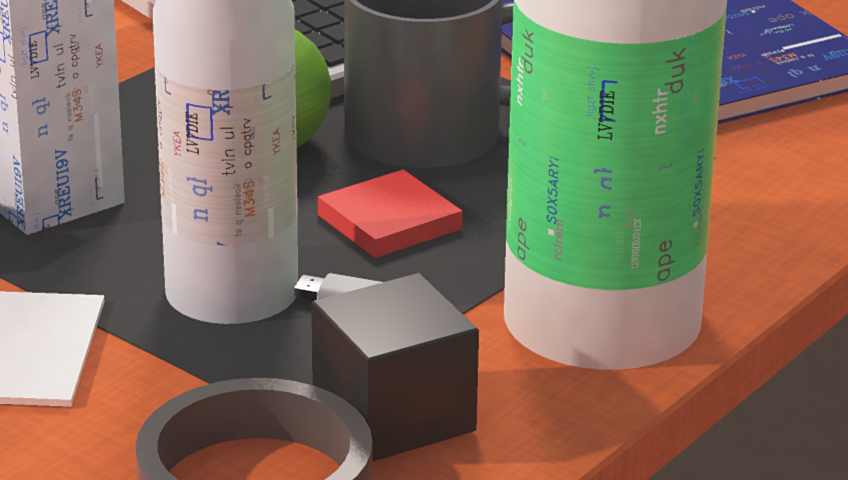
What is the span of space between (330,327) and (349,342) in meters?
0.017

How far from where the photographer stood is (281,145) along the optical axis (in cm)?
108.0

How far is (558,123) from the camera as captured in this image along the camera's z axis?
1033 millimetres

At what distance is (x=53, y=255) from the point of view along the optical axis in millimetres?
1160

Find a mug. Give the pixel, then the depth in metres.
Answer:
(423,79), 1.215 metres

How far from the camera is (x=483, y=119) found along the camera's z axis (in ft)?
4.075

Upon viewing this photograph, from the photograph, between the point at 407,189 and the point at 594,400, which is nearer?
the point at 594,400

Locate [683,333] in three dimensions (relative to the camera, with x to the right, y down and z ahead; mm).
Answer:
(113, 41, 1092)

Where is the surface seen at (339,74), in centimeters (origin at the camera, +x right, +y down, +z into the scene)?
(-4.4, -8.5, 129.8)

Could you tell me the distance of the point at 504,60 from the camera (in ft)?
4.422

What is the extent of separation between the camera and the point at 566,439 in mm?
1037

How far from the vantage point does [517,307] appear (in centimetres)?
109.6

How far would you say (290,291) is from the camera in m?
1.122

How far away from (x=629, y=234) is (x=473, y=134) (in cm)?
20.6

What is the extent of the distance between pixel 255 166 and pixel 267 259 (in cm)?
4.8

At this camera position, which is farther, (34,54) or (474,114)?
(474,114)

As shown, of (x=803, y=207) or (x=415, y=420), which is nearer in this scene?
(x=415, y=420)

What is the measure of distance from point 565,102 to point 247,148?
0.140 metres
